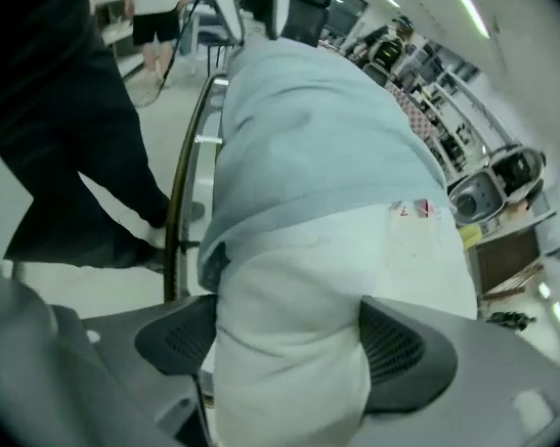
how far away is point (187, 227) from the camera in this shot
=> 181 mm
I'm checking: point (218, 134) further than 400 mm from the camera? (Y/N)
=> N
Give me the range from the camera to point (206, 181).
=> 207 mm
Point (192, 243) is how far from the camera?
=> 175 mm
